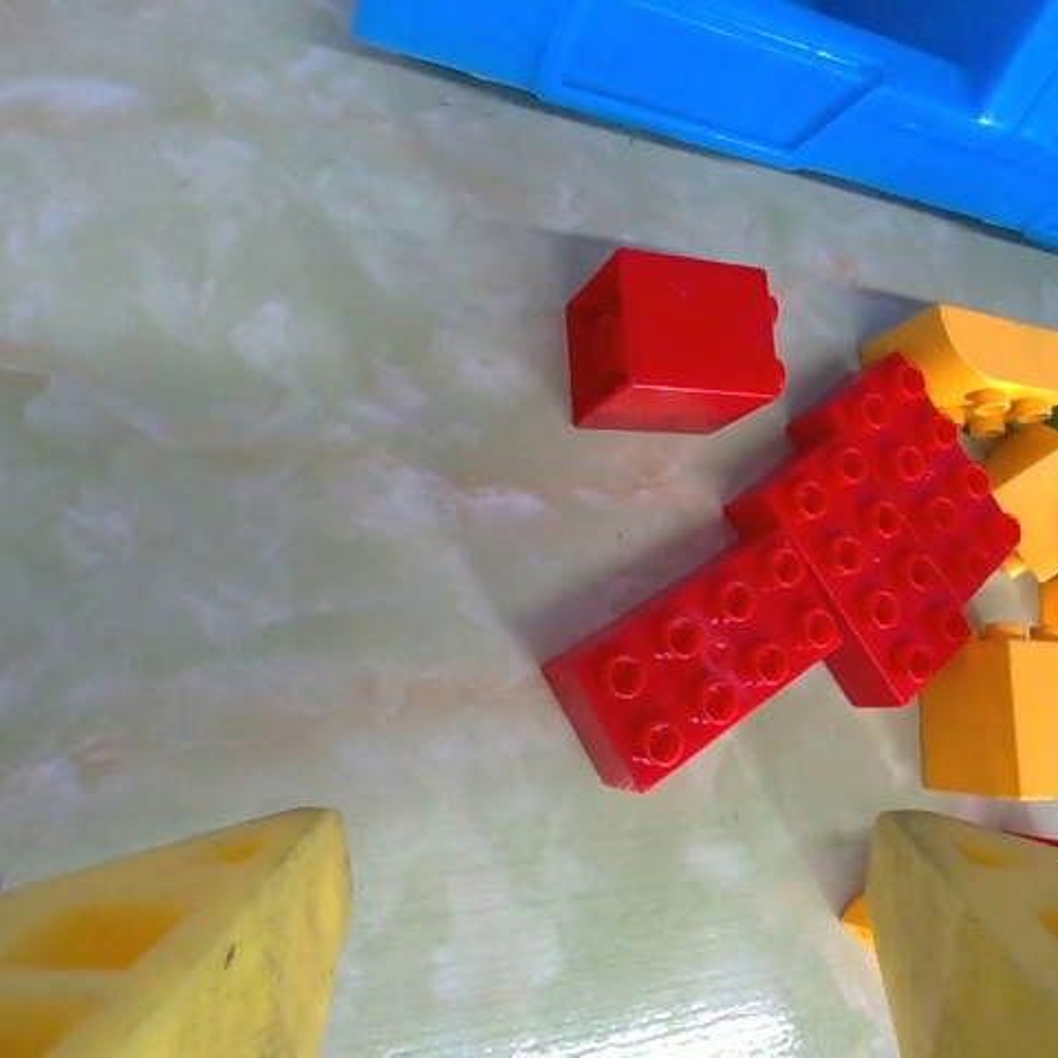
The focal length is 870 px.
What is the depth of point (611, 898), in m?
0.192
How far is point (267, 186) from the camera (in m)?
0.190
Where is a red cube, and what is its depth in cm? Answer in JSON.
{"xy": [673, 338], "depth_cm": 18.8}
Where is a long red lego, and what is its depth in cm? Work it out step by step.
Position in the image: (704, 657)
Opposite edges: (579, 737), (816, 588)
Apparent span = sqrt((816 - 579)^2 + (737 - 588)^2) = 280 px
Real span ≈ 6.6 cm
Distance from the camera = focal length * real span / apparent span = 870 * 6.6 / 280 = 20.5 cm
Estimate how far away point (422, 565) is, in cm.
18.9
